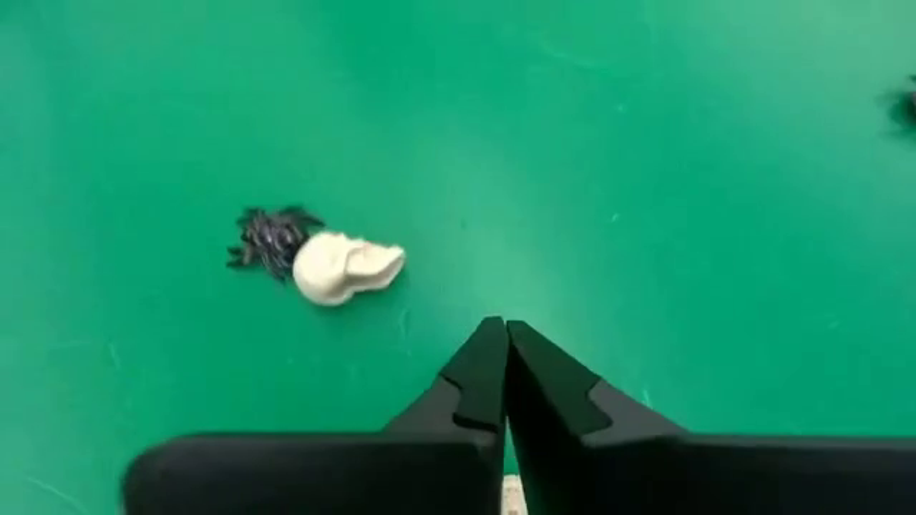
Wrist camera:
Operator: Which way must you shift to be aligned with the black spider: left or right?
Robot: Left
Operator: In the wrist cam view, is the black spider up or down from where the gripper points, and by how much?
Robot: Up: 6mm
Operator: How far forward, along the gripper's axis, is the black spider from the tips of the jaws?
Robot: 57mm
